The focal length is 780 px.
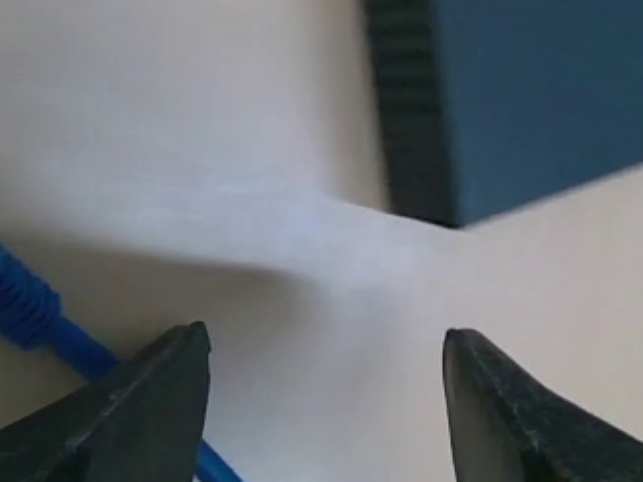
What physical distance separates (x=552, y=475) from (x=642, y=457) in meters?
0.012

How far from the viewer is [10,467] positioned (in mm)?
83

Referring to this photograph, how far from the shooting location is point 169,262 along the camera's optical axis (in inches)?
5.77

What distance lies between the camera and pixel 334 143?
161mm

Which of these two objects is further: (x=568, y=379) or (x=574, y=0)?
(x=568, y=379)

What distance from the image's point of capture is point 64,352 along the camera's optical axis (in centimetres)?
13.6

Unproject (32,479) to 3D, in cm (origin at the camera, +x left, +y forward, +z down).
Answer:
(2.9, 7.9, 2.4)

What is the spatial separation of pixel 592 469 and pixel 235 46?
0.334 ft

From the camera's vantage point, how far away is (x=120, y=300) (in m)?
0.143

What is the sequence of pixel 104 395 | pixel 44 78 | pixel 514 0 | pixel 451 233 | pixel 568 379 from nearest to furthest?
pixel 104 395 < pixel 44 78 < pixel 514 0 < pixel 451 233 < pixel 568 379

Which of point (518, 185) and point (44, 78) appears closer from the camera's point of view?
point (44, 78)

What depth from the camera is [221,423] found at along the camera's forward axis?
0.157 m

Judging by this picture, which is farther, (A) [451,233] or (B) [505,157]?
(A) [451,233]

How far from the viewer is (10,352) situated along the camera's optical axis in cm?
13.4

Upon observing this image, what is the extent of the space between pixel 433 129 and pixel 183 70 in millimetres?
48

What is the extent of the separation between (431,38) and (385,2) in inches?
0.47

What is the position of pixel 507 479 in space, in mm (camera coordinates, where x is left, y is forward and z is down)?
(-23, 94, 29)

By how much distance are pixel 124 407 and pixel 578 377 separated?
0.147 meters

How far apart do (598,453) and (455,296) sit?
4.05 inches

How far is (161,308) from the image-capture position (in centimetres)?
14.7

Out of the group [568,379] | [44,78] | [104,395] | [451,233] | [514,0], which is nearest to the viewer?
[104,395]

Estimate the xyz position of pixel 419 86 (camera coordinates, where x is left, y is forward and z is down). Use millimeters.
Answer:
(-19, 149, -30)

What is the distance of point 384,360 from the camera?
176mm
